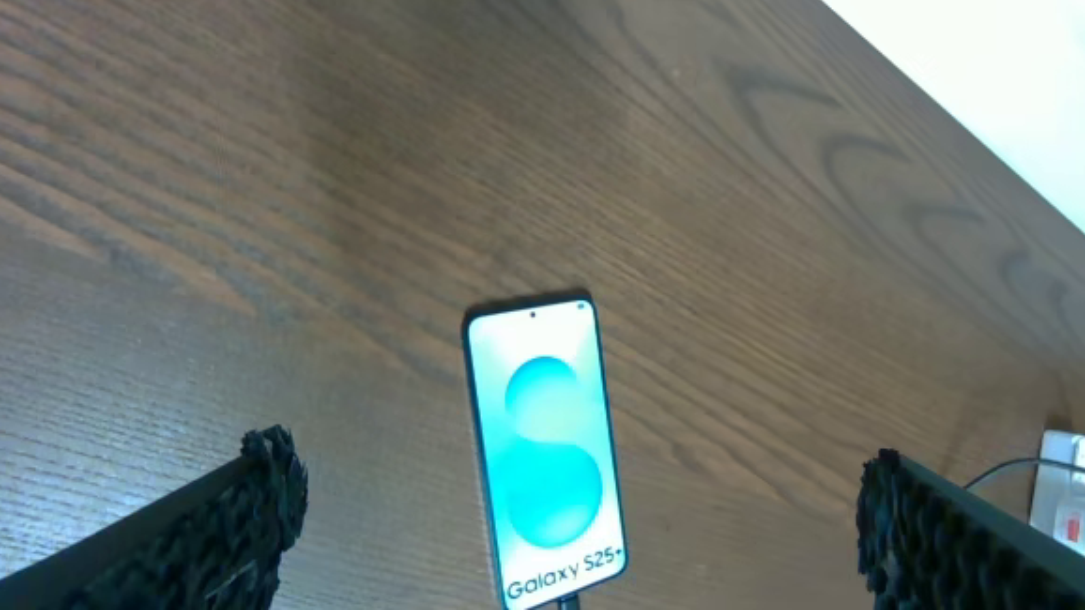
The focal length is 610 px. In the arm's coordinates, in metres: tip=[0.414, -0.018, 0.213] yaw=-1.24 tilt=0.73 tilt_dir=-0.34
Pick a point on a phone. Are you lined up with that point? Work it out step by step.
Phone: at (532, 338)
Spot straight below the gripper: (351, 378)
Gap right in the image ~ 0.088 m
Gap up in the image ~ 0.019 m
Image right, in the arm's axes = (cos(yaw), sin(yaw)) = (cos(-1.24), sin(-1.24)) = (0.325, -0.946)
Image up, in the arm's axes = (-sin(yaw), cos(yaw)) = (0.946, 0.325)
Move = gap right * image right + gap up * image up = 0.088 * (0.325, -0.946) + 0.019 * (0.946, 0.325) = (0.047, -0.077) m
Target = tip + move = (0.414, -0.018) + (0.047, -0.077) = (0.461, -0.095) m
Distance to move = sqrt(0.047**2 + (-0.077)**2) = 0.090 m
Lined up (within 0.02 m)? 0.090 >= 0.02, so no
